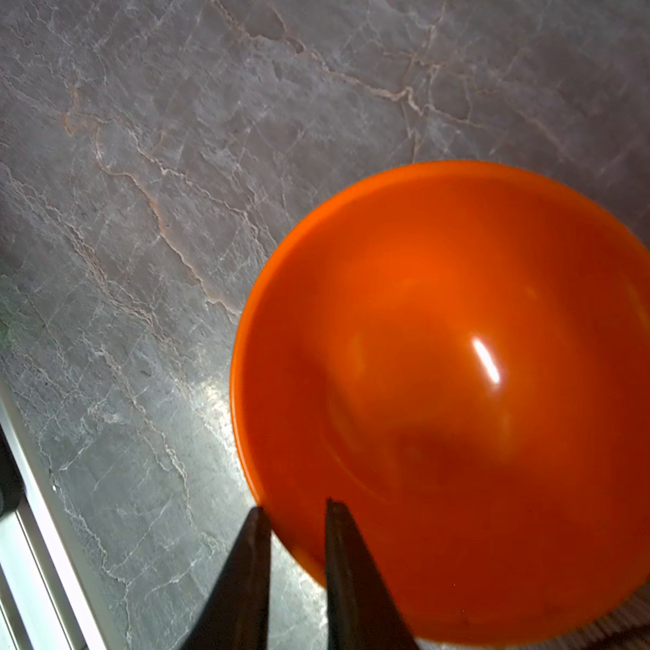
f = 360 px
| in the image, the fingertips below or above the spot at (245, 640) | Above |
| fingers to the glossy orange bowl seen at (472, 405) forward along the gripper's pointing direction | 3.9 cm |
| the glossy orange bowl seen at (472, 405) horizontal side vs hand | Right |
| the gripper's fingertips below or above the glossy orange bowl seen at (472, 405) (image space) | Below |
